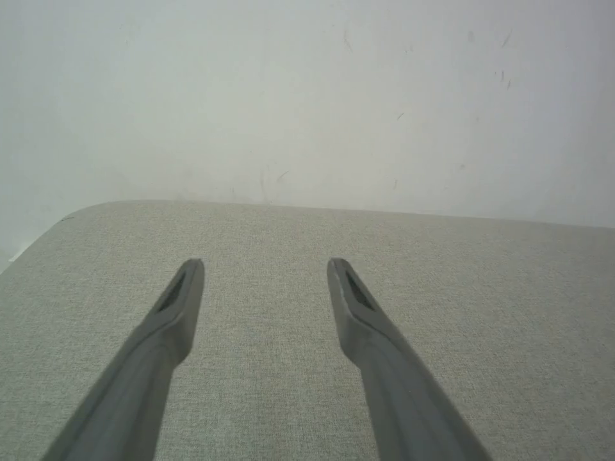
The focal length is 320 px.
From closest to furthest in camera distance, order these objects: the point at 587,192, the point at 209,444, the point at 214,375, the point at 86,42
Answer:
the point at 209,444 < the point at 214,375 < the point at 86,42 < the point at 587,192

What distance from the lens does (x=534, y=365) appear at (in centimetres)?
25.0

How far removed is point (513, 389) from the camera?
23.3 cm

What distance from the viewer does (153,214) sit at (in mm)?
380

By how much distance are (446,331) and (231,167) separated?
18.28 inches

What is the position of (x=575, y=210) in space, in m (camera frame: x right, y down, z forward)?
(0.599, -0.046, 0.737)

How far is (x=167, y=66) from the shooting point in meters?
0.49

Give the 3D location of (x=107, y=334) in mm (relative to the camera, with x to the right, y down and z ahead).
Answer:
(-152, 80, 226)

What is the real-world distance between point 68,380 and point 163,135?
46.0cm

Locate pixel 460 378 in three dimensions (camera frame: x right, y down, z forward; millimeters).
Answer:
(110, 106, 236)

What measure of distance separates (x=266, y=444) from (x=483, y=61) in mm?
646

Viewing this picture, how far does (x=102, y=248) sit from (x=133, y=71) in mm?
343

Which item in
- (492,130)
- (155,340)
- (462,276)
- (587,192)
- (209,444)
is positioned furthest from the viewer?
(587,192)

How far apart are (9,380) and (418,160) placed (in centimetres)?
65.3

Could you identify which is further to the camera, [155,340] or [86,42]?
[86,42]

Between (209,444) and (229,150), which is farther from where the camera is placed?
(229,150)

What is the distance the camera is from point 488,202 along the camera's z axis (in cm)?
69.9

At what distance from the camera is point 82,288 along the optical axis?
0.864 feet

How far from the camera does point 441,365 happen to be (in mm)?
244

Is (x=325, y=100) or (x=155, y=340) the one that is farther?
(x=325, y=100)

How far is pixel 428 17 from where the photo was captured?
508 millimetres

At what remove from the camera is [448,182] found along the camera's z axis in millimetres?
663

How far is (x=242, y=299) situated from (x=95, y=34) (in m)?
0.50
